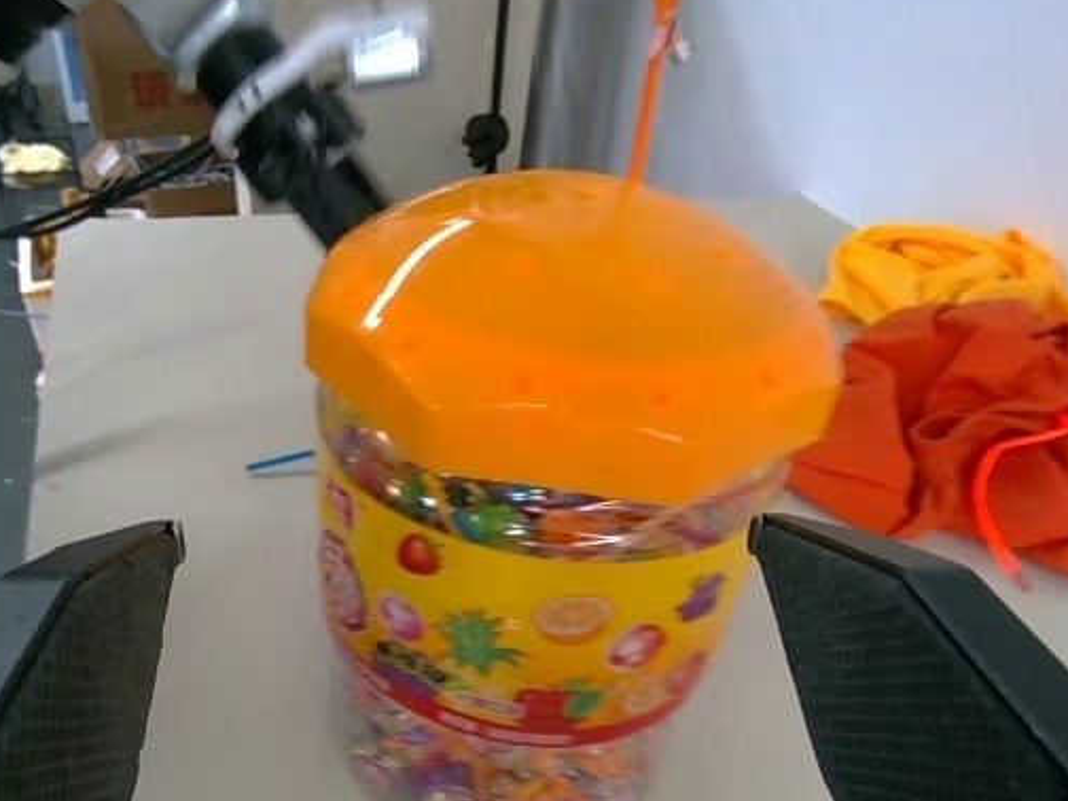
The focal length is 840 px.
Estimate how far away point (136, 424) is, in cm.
49.8
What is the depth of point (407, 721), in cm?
26.9
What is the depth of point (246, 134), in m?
0.358
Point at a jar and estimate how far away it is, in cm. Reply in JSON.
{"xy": [545, 479], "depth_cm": 19.1}
